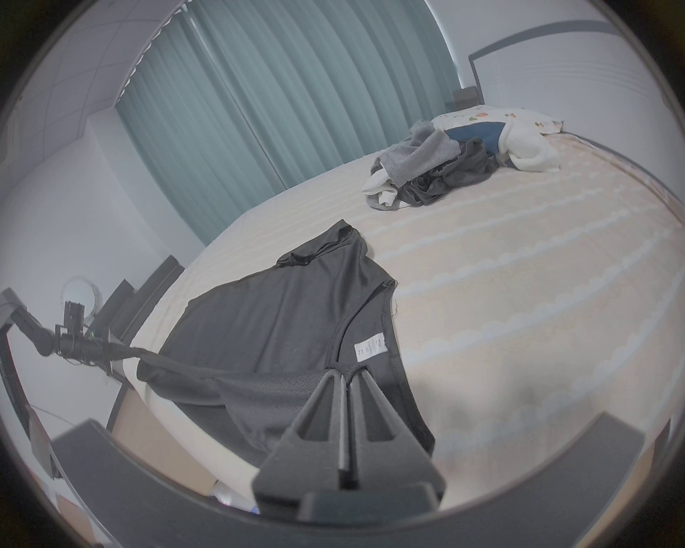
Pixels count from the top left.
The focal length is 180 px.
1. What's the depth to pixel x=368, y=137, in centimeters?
128.7 cm.
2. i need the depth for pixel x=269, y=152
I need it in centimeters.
140.2 cm.
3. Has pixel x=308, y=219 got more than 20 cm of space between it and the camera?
Yes.
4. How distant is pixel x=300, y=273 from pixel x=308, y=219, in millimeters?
266 mm.
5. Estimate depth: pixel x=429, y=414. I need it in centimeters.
11.2 cm.
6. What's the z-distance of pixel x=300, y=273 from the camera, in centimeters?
32.2 cm.
